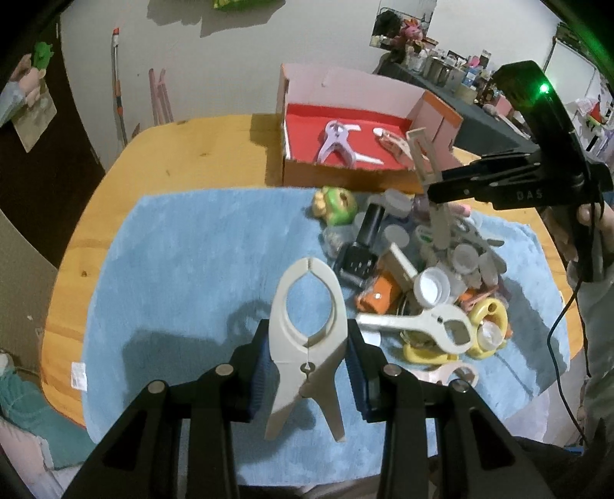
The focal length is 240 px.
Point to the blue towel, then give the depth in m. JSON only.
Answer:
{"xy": [191, 250], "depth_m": 0.221}

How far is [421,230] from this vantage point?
9.92 inches

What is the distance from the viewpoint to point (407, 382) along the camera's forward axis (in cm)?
6.9

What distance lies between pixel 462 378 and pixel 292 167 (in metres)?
0.29

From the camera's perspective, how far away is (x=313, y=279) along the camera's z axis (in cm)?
22.0

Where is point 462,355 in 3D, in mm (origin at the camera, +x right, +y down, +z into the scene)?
(159, 91, 191)

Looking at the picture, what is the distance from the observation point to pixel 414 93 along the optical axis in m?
0.33

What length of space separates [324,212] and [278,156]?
14.5 centimetres

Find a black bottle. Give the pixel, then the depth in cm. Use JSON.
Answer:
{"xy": [365, 246], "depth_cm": 20.7}

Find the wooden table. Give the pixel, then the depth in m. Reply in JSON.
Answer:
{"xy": [184, 150], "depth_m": 0.313}

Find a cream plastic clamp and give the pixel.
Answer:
[307,330]

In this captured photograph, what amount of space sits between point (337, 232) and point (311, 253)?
1.36 inches

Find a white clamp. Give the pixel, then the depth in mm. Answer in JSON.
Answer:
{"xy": [422, 326], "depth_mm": 170}

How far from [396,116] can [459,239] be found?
313 mm

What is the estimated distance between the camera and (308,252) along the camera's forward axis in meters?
0.23

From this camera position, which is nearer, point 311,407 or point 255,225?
point 311,407

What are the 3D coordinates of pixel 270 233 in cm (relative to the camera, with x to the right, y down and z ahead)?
(-3.8, -3.4, 24.0)

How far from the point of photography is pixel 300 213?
25.5cm

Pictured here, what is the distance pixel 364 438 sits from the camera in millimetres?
154

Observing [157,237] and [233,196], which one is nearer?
[157,237]

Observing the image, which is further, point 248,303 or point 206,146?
point 206,146

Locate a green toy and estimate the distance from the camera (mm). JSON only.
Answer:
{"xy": [338, 204], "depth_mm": 229}

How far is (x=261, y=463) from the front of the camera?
0.14m
